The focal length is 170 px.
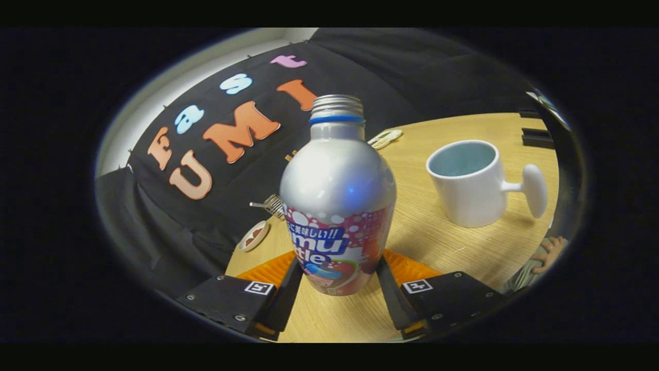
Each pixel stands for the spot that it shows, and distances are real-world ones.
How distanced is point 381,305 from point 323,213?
14.3 cm

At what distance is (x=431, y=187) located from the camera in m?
0.213

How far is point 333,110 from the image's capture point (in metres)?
0.079

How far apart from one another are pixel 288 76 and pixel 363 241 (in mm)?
786

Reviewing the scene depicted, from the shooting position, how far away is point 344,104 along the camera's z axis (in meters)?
0.079

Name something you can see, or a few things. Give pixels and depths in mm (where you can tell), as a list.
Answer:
- silver bottle (337, 195): 75 mm
- white cup (471, 183): 98 mm
- light wooden table (437, 242): 145 mm
- round coaster (254, 235)

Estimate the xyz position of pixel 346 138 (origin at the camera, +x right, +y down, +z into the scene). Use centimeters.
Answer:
(0.7, -3.2, 8.4)

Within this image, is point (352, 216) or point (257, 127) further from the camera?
point (257, 127)

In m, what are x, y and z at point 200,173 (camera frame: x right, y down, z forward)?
(-0.623, -0.102, 0.613)

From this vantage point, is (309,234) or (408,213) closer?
(309,234)

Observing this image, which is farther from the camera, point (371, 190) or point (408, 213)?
point (408, 213)

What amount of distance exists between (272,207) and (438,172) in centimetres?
54.5

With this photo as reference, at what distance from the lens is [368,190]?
7.7 cm

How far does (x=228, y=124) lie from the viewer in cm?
57.0

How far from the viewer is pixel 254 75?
0.502 m

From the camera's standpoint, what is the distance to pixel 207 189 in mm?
653

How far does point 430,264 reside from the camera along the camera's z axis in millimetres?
133

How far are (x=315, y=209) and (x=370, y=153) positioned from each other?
0.043 m
